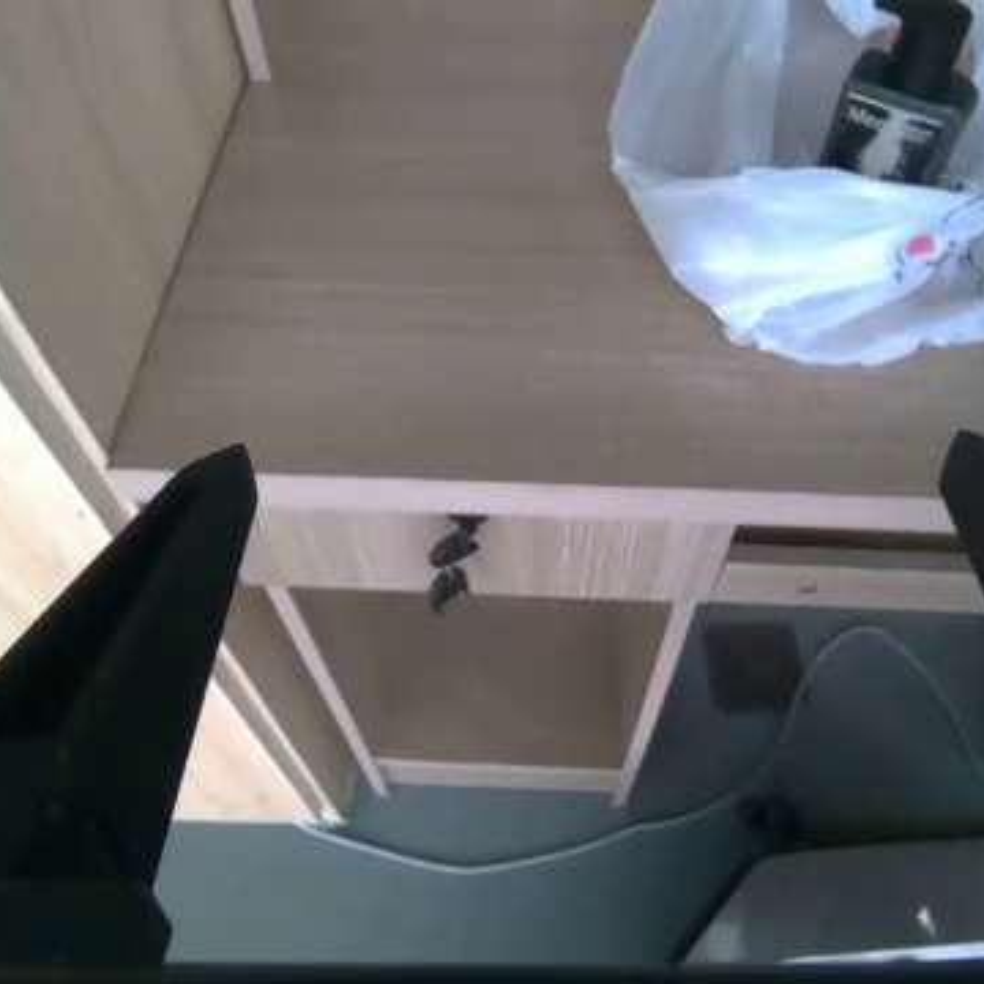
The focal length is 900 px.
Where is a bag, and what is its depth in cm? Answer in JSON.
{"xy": [848, 269], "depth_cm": 43.7}
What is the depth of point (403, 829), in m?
1.052
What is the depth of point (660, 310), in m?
0.504
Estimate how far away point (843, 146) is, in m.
0.482
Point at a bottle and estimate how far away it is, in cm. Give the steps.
Position in the image: (908, 99)
Edge pixels: (854, 69), (968, 114)
Size in pixels = sqrt((968 - 854)**2 + (114 - 69)**2) = 123 px
Physical size ~ 6.1 cm
Depth = focal length * physical size / size in pixels = 900 * 6.1 / 123 = 44.6 cm
